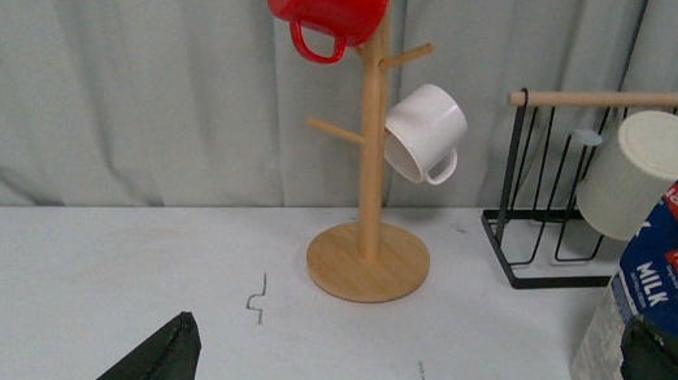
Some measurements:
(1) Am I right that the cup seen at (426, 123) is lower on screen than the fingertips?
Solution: No.
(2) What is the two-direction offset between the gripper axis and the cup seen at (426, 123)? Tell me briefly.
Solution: Go 2.3 inches to the right and 3.7 inches down.
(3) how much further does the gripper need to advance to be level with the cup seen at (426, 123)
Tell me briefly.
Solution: Roughly 14.2 inches.
